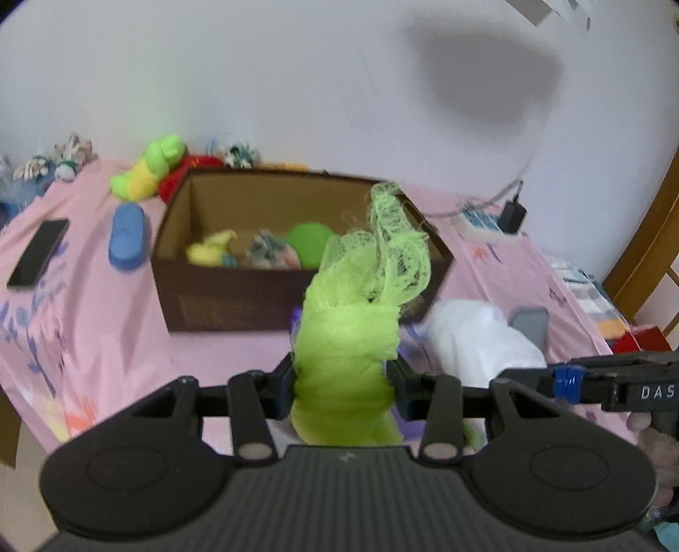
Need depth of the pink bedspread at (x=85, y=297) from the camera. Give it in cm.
31.7 centimeters
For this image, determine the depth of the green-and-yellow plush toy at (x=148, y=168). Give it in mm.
465 millimeters
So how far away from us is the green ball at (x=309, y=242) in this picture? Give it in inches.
15.3 inches
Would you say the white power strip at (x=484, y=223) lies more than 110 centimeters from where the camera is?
no
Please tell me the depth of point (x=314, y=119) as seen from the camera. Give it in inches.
25.0 inches
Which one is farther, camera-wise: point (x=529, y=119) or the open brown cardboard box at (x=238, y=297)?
point (x=529, y=119)
